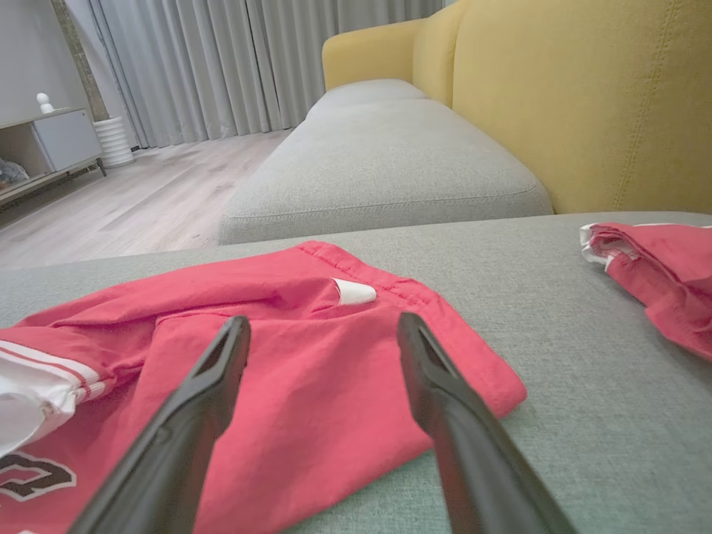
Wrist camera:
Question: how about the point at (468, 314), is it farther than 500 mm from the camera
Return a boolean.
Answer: false

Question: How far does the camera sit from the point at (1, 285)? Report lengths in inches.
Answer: 14.5

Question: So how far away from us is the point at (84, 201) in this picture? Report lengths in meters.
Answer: 2.106

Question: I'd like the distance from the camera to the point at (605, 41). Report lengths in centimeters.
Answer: 50.4

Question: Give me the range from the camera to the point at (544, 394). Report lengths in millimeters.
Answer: 183

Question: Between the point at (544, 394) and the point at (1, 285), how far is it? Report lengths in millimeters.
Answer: 530

